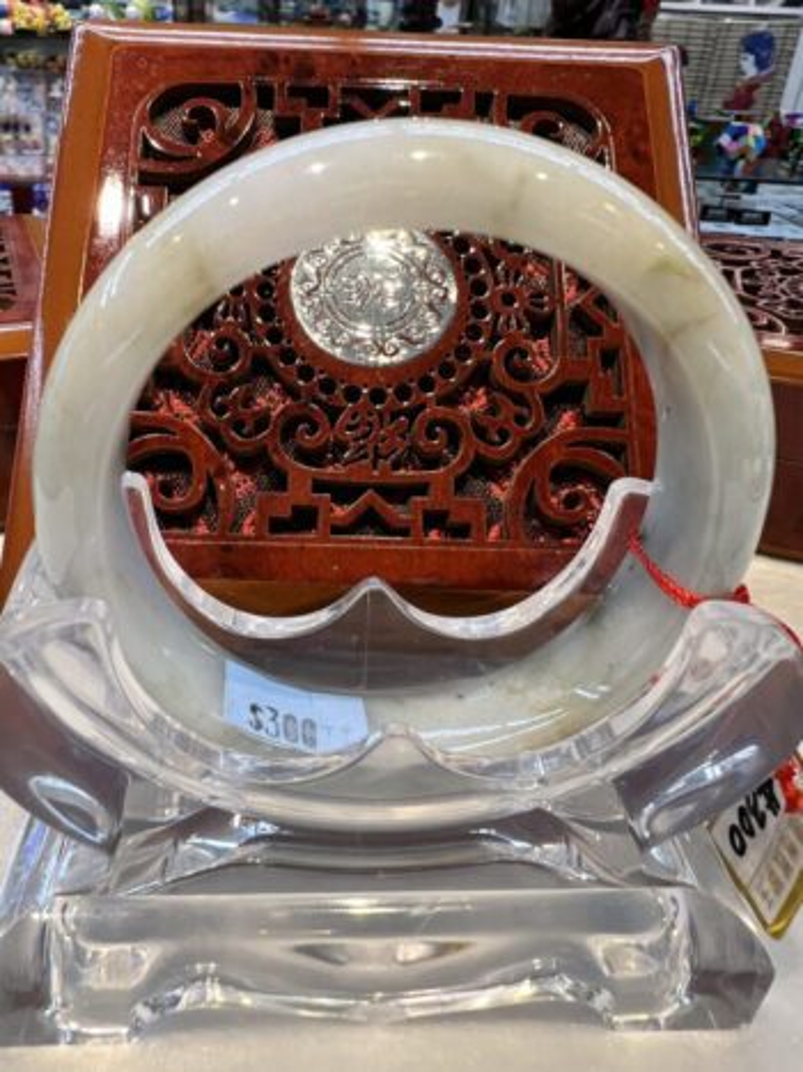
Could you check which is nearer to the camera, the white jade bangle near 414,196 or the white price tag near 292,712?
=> Closer: the white jade bangle
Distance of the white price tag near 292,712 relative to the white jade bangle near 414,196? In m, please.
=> It comes to 0.062 m.
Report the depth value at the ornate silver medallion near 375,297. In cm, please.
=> Approximately 21.8 cm.
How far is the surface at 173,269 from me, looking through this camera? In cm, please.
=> 15.3 cm or so.
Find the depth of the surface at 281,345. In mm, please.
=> About 218 mm.
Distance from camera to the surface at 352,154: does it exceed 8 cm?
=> Yes.
